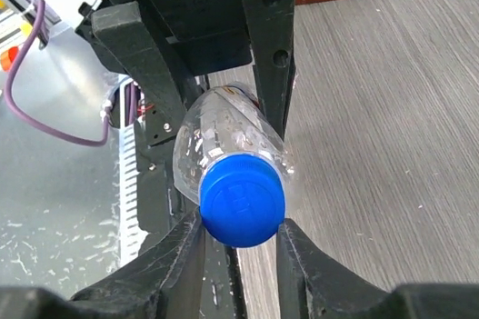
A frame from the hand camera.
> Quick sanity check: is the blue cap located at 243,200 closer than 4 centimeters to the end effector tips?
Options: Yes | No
Yes
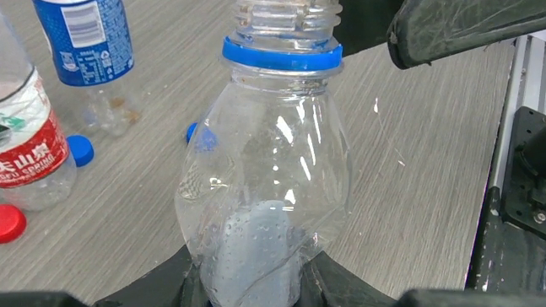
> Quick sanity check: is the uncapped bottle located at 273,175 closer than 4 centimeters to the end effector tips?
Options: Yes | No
No
